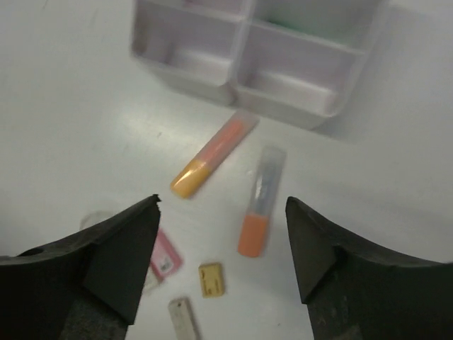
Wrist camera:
Question: how long the yellow-orange highlighter at (x=241, y=123) is?
Answer: 11.5 cm.

Question: Is the yellow-orange highlighter at (x=241, y=123) more than 1 cm wide, edge to edge? Answer yes or no.
Answer: Yes.

Question: If I drew a straight line from the labelled white eraser at (x=181, y=315) to the yellow-orange highlighter at (x=241, y=123), how long would it be?
Answer: 21.4 cm.

